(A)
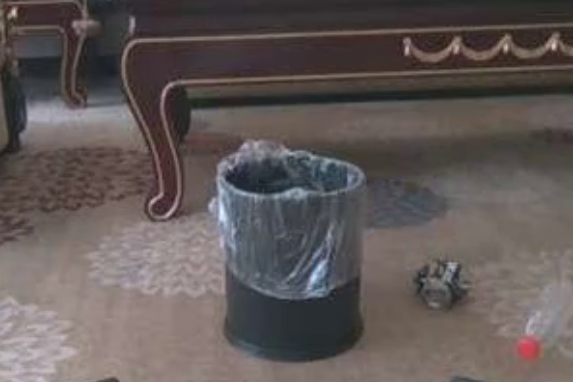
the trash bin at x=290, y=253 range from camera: 108.8 cm
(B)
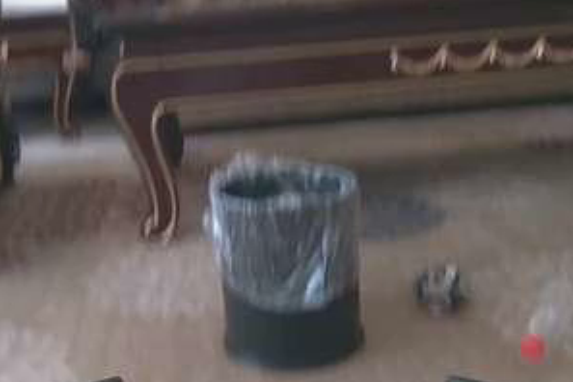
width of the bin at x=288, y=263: 21.0 cm
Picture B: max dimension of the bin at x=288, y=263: 33.4 cm
